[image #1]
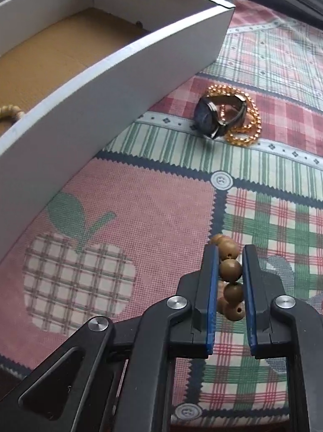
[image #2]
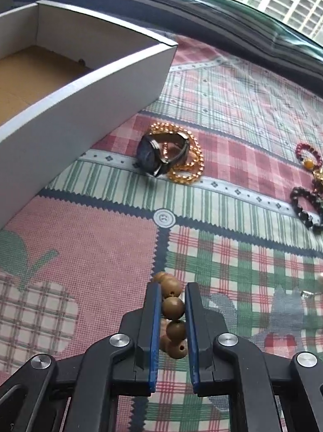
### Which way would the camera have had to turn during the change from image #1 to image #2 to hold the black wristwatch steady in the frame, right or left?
Left

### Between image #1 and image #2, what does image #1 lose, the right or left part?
Right

